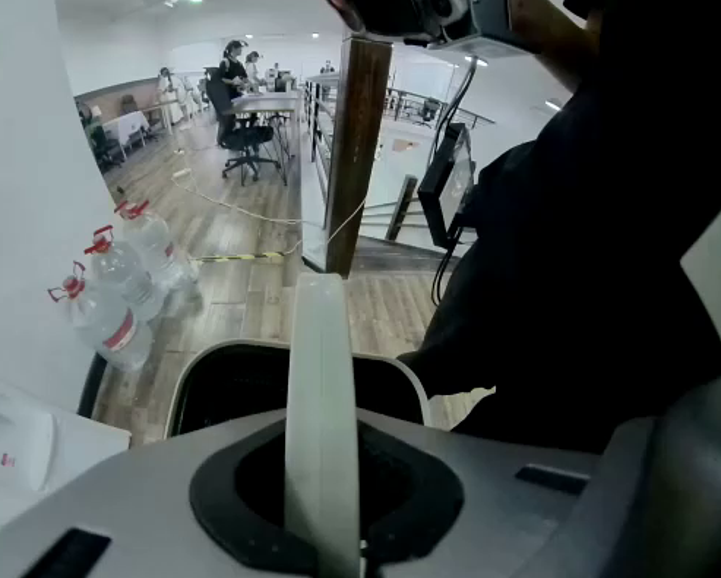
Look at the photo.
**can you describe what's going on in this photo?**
it's a bright indoor space with white walls and a wood-look floor, seen from above a grey device with a pale bar sticking out. someone in dark clothes stands close by on the right, and other people are around tables in the background. there are also big clear bottles by the left wall and a dark wooden post near a railing.

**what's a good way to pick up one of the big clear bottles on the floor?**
lift it by its red handle

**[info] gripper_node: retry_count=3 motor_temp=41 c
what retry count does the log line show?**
3

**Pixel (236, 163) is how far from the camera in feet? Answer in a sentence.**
Its depth is about 6.6 feet.

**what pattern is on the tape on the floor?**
yellow and black stripes

